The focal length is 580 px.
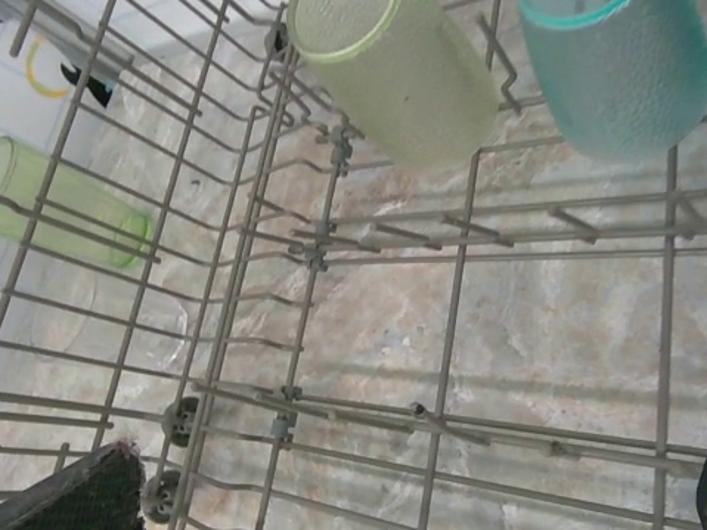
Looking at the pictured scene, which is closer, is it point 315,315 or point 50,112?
point 315,315

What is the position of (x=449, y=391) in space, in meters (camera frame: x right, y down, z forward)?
(0.056, 0.074, 0.334)

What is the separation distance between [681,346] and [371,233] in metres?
0.213

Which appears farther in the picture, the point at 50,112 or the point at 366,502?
the point at 50,112

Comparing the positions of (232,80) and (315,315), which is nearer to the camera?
(315,315)

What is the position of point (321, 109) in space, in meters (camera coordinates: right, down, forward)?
(-0.027, -0.132, 0.495)

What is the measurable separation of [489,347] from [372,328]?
0.086m

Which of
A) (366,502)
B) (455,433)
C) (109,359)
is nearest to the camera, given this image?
(455,433)

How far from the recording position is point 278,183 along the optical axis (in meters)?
0.495

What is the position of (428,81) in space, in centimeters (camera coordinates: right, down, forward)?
(3.6, -8.7, 27.3)

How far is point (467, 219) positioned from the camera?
1.092ft

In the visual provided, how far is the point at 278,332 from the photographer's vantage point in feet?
1.425

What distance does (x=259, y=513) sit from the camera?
1.255 feet

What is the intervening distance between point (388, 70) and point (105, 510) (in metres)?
0.217

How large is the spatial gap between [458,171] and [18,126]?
60.1 centimetres

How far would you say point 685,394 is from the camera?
10.20 inches

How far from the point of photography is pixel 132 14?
0.704 m

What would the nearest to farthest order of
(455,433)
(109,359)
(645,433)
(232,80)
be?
1. (645,433)
2. (455,433)
3. (109,359)
4. (232,80)

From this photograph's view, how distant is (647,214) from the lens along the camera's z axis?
297mm

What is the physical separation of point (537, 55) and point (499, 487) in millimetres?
198

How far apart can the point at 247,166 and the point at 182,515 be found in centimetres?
29.2

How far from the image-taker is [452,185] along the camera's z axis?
384mm

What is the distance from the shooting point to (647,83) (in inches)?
8.87
